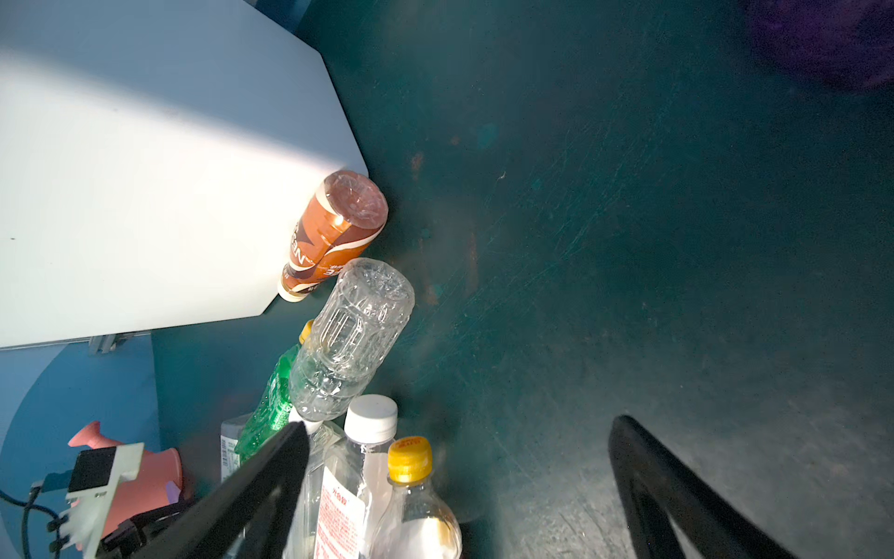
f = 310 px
Seen from the wrist camera, the brown bottle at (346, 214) is offset from the fingertips by 75 millimetres to the left.
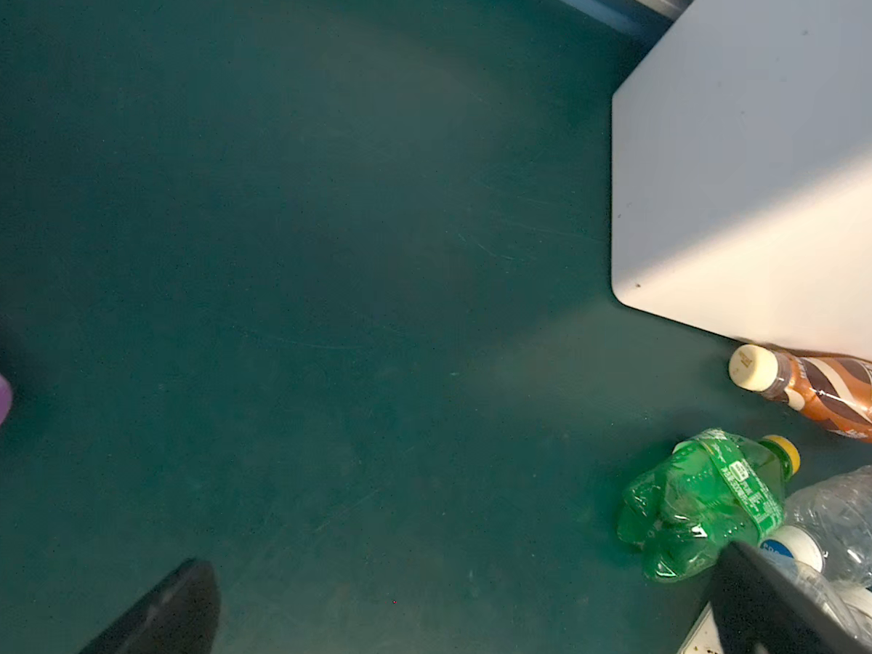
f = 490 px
Seen from the wrist camera, the green-printed label is offset from the fingertips by 192 millimetres to the right.
